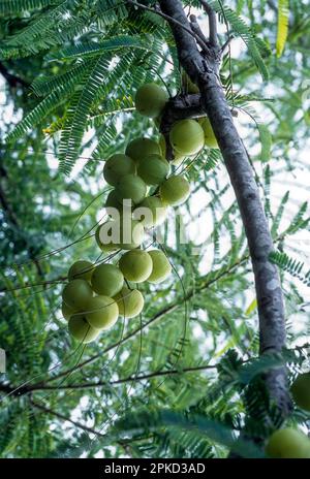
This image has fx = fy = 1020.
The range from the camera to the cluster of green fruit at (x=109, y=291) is 1.02 m.
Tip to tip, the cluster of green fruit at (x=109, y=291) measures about 0.12 m.
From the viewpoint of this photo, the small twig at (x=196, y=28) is 1.06 m away.
